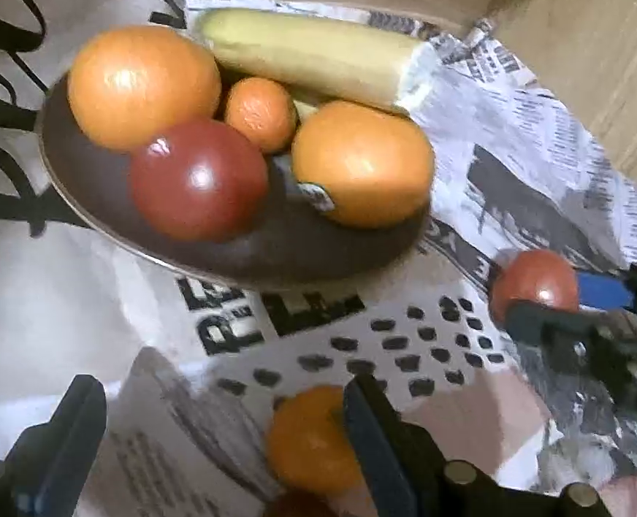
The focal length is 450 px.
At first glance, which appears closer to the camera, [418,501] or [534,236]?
[418,501]

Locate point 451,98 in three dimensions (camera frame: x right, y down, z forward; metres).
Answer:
(0.131, -0.149, 0.395)

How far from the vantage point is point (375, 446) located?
0.092 metres

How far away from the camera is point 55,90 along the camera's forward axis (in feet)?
0.579

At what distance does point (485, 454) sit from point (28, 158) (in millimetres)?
235

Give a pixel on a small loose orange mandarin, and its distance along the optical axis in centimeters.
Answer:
[310, 450], 11.8 centimeters

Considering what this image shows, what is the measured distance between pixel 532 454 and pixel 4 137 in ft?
0.942

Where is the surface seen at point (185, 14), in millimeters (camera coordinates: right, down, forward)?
(-89, -180, 284)

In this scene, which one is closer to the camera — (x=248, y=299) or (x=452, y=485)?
(x=452, y=485)

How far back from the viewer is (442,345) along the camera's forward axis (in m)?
0.188

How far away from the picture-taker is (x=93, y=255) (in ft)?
0.508

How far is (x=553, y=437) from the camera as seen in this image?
17.7cm

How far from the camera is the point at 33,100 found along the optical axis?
0.196 meters

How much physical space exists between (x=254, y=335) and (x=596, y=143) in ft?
1.229

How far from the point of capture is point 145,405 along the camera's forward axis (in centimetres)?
13.1

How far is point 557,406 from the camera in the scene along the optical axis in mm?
189

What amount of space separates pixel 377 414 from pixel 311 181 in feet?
0.357

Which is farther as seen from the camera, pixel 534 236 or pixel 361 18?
pixel 361 18
